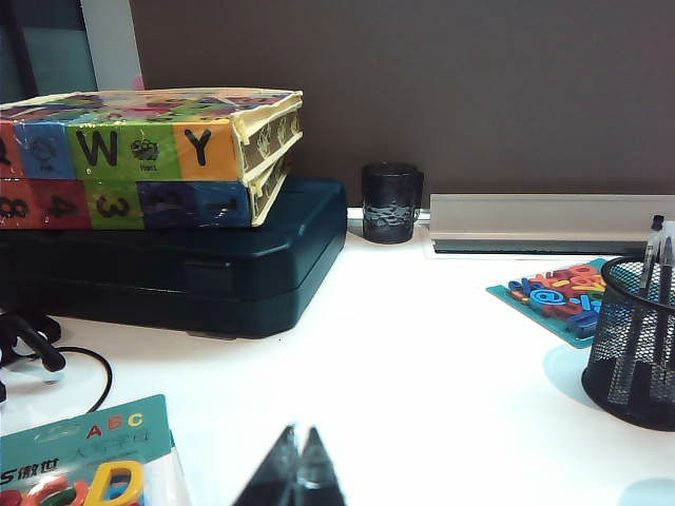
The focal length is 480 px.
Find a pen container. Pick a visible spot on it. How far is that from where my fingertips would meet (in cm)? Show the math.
Where the fingertips would meet: at (299, 446), depth ≈ 9.5 cm
Pen container: at (629, 374), depth ≈ 34.1 cm
Ahead = object depth − fingertip depth = 34.1 − 9.5 = 24.6 cm
Right of the fingertips ≈ 20.9 cm
Down from the fingertips ≈ 4.7 cm
Straight-line distance = √(ahead² + right² + down²) = √(24.6² + 20.9² + 4.7²) = 32.6 cm
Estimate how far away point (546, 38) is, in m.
0.629
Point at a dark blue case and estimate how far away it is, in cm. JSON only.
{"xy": [228, 281], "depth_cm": 42.7}
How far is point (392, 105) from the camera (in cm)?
67.5
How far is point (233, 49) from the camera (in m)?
0.659
